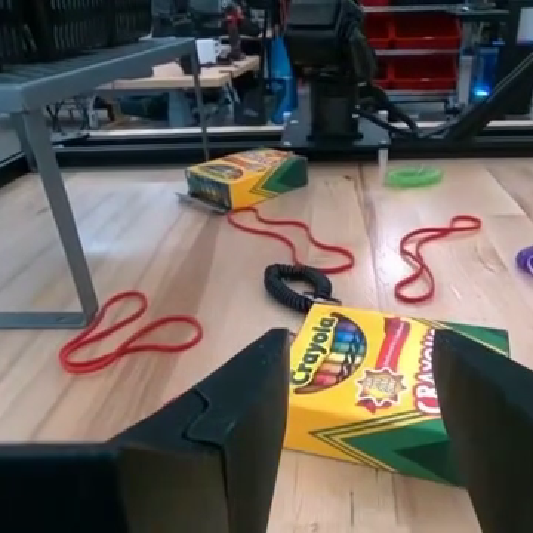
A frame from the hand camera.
In gripper-forward terms, how far away is the yellow-and-green crayon box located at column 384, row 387 from the tips? [cm] Return JSON.
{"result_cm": 7.2}

The gripper must shift which way to line up with the yellow-and-green crayon box, left or right? Return JSON.
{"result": "right"}

Does the direction the gripper faces take it within 3cm of the black coil? Return JSON.
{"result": false}

In the image seen by the wrist camera, must the arm shift upward or downward to aim at the yellow-and-green crayon box? Return JSON.
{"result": "down"}

How far must you still advance to be level with the black coil? [cm] Return JSON.
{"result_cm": 20.3}

